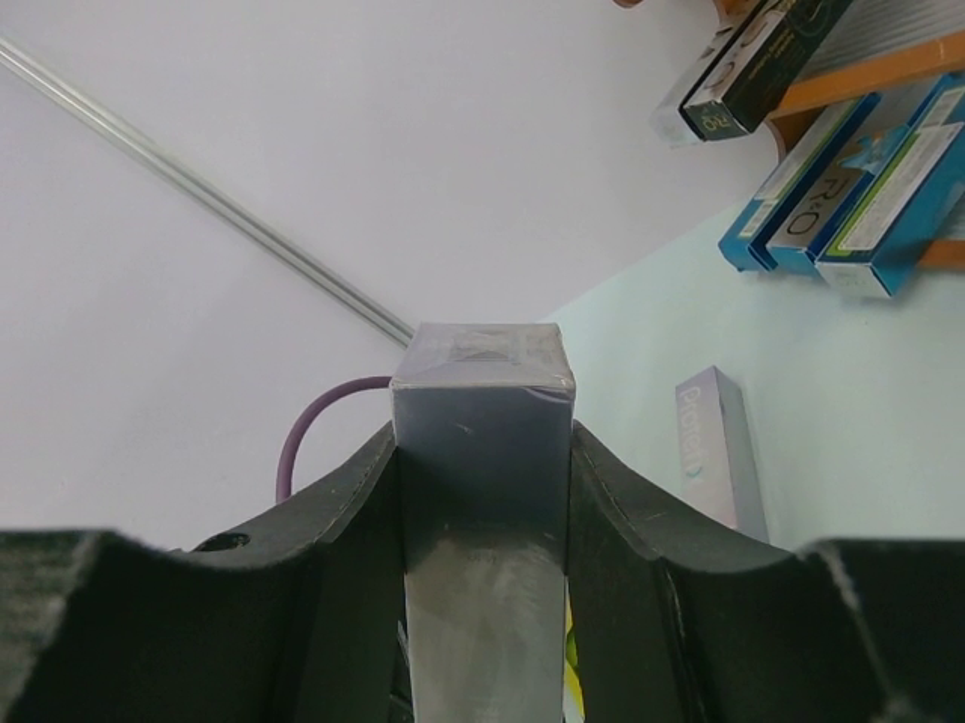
Depth to the silver box at <484, 395>, please. Answer in cm. Roughly is fine. 11 centimetres
